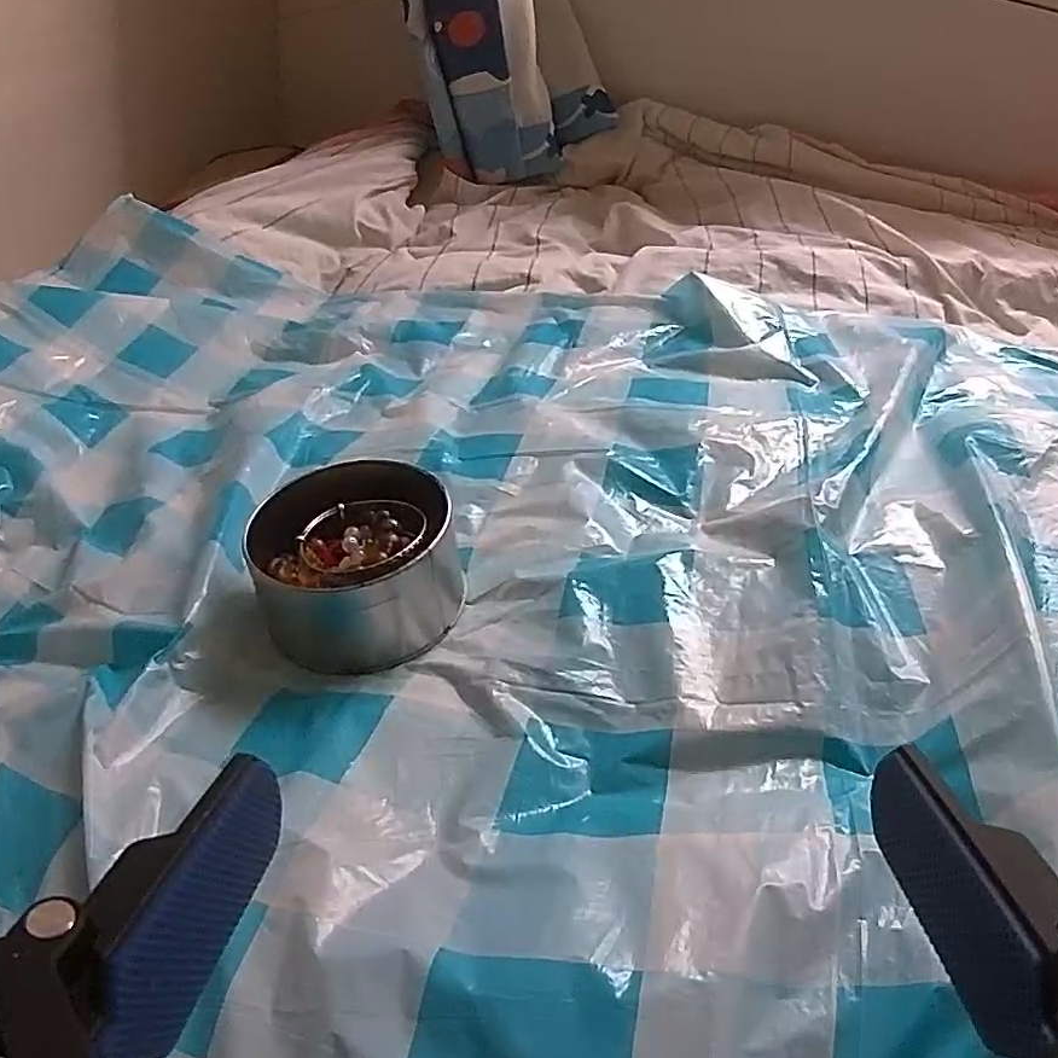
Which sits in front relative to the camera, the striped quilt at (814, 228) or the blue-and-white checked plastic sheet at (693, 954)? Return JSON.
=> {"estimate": "blue-and-white checked plastic sheet"}
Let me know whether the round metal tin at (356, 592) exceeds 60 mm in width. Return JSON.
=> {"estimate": true}
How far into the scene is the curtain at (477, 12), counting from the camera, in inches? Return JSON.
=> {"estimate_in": 32.8}
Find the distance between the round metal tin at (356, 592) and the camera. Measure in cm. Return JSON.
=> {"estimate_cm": 28.6}
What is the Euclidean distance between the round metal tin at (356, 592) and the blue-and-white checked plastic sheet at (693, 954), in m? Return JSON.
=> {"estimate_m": 0.185}
